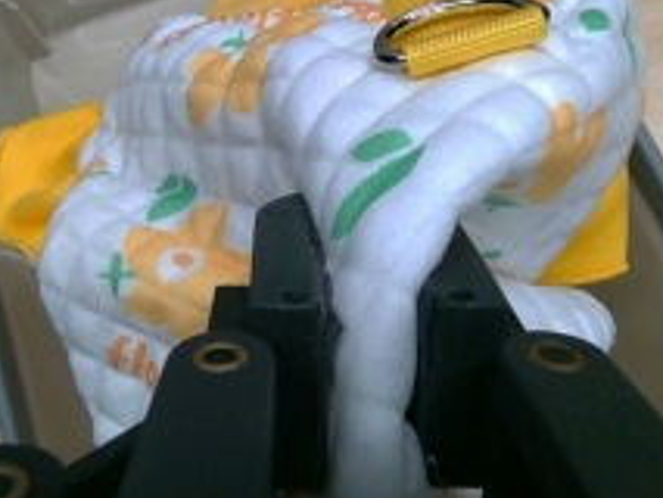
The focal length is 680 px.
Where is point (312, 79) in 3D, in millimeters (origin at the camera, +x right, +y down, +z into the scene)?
(-3, -26, 104)

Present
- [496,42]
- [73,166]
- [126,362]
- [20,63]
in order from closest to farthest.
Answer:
[496,42]
[126,362]
[73,166]
[20,63]

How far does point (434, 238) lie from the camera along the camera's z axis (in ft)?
0.280

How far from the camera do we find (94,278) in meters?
0.130

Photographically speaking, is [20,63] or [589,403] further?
[20,63]

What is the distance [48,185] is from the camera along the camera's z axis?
171 millimetres

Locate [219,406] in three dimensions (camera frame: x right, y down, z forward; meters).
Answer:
(-0.011, 0.015, 0.065)

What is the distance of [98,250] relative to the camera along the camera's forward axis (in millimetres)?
132

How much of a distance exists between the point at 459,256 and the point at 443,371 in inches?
0.61

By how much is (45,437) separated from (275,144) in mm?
121

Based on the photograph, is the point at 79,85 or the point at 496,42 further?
the point at 79,85

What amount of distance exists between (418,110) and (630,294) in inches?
6.14

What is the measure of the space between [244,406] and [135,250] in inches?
2.74

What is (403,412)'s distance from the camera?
85mm

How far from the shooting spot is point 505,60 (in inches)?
3.74

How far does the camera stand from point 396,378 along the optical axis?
0.084m

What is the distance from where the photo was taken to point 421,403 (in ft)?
0.278

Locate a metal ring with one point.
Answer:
(462, 29)
